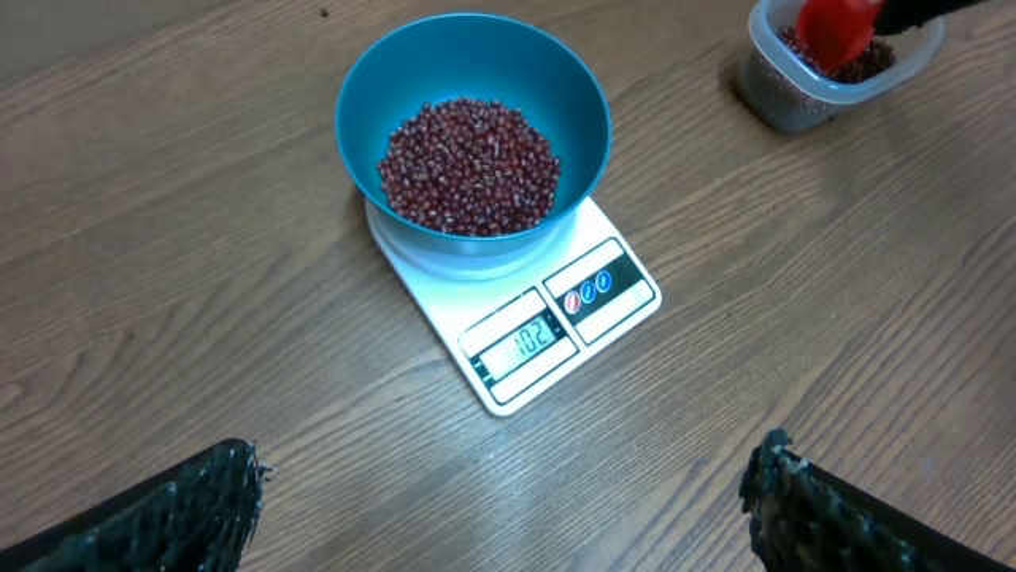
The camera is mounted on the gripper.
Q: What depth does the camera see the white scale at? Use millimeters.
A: Approximately 356 millimeters.
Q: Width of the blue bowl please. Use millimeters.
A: Approximately 162 millimeters.
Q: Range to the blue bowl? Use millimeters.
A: Approximately 360 millimeters.
